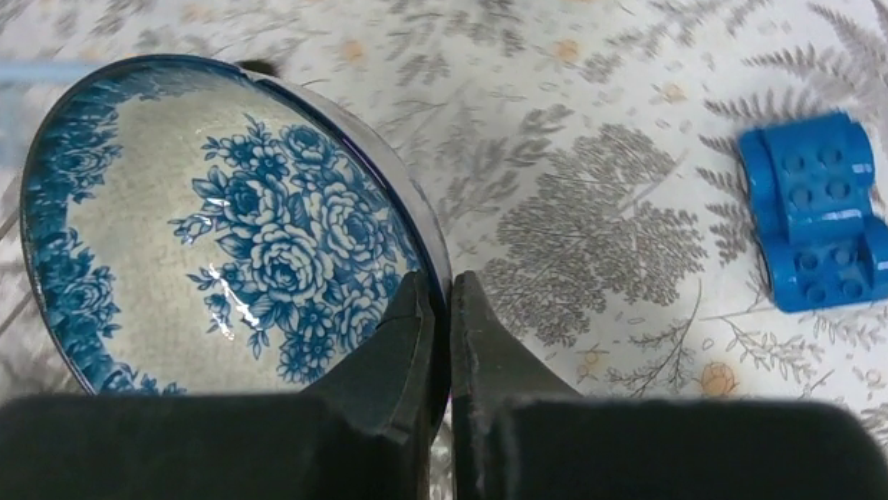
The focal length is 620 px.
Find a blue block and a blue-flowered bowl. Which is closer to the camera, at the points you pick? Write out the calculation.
Blue block: at (828, 244), depth ≈ 30.2 cm
Blue-flowered bowl: at (232, 227), depth ≈ 18.0 cm
Comparison: 18.0 < 30.2
Closer: blue-flowered bowl
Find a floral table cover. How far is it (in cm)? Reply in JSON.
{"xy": [561, 81], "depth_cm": 37.0}
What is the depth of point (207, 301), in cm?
18.3
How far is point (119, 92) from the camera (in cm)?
14.8
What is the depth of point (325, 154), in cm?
17.0
